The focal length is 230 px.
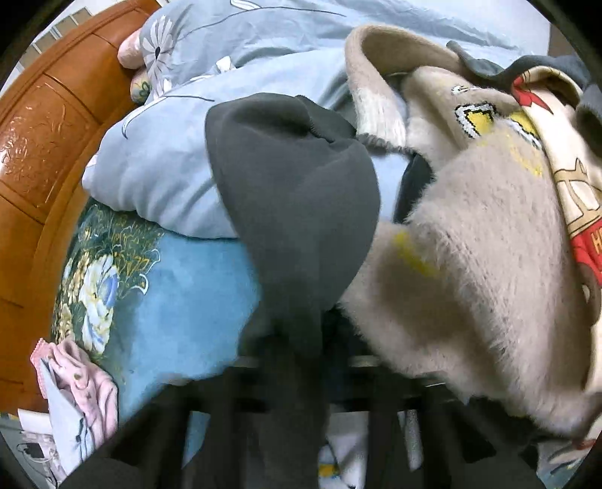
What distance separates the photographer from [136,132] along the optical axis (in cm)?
20.1

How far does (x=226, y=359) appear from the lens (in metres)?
0.219

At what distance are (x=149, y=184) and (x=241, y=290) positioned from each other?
177 mm

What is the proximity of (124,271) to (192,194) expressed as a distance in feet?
0.731

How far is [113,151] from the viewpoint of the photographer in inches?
8.26

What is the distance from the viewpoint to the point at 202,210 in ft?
0.791

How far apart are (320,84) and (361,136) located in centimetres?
10.5

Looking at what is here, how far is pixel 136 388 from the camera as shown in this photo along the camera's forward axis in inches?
9.22

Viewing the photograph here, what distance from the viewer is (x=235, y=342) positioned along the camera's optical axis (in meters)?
0.223

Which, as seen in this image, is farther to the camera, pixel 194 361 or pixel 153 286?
pixel 153 286

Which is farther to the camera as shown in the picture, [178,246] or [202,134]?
[178,246]

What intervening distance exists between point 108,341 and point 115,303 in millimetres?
71

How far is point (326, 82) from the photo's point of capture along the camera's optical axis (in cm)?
21.2

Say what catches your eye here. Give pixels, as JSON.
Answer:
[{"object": "fuzzy beige sweater", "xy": [470, 263]}, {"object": "dark grey leg", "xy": [293, 210]}]

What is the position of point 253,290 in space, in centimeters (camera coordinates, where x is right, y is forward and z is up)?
(-4.8, 23.7, -3.6)

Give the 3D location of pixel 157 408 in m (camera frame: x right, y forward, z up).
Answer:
(-0.048, 0.054, -0.051)

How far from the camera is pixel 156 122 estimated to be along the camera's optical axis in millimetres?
202

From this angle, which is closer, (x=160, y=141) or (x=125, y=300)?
(x=160, y=141)
